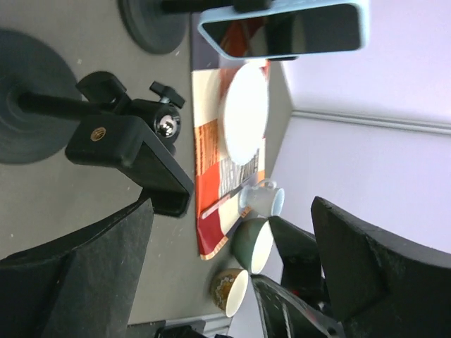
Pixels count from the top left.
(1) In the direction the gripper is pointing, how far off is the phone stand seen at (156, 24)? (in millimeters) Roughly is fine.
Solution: 274 millimetres
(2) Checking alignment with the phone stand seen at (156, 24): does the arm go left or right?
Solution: Left
